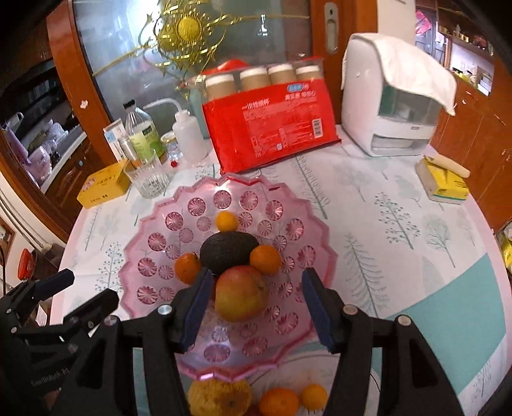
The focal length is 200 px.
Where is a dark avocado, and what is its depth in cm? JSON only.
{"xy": [229, 251], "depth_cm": 24.0}
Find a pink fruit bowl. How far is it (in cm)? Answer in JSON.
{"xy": [150, 224], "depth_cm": 27.0}
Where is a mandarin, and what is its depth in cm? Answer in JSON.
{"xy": [188, 268], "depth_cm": 24.2}
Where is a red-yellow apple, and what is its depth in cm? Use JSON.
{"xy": [241, 294], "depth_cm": 19.1}
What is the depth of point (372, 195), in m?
0.332
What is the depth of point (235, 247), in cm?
24.3
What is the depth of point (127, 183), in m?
0.430
